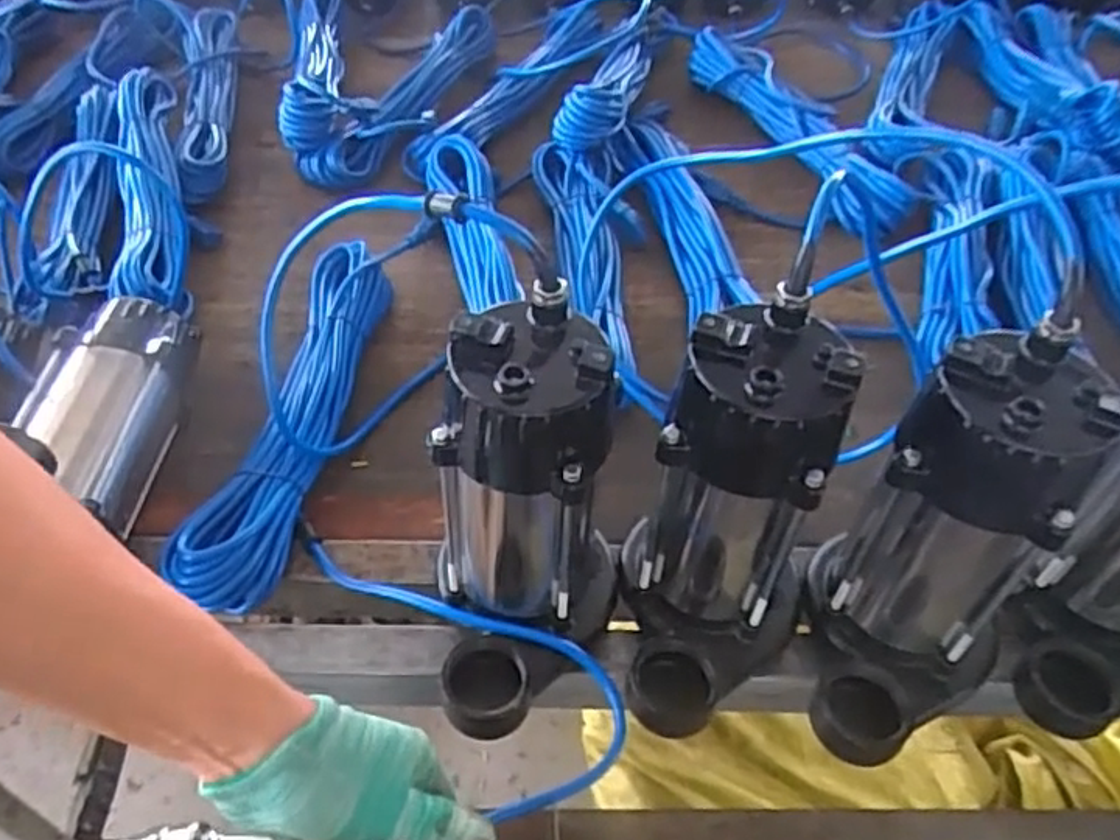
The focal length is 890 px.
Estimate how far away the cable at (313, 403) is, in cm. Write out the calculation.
Endpoints: (379, 266), (200, 606)
True size ~ 30.1 cm
Size in the image = sqrt((379 - 200)**2 + (606 - 266)**2) = 384 px
Depth = focal length * true size / size in the image = 890 * 30.1 / 384 = 69.8 cm
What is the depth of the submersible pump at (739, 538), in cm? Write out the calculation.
Endpoints: (785, 284), (661, 735)
True size ~ 26.4 cm
Size in the image = sqrt((785 - 661)**2 + (735 - 284)**2) = 468 px
Depth = focal length * true size / size in the image = 890 * 26.4 / 468 = 50.2 cm
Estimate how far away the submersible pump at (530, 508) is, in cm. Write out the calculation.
Endpoints: (510, 302), (507, 737)
True size ~ 24.9 cm
Size in the image = sqrt((510 - 507)**2 + (737 - 302)**2) = 435 px
Depth = focal length * true size / size in the image = 890 * 24.9 / 435 = 50.9 cm
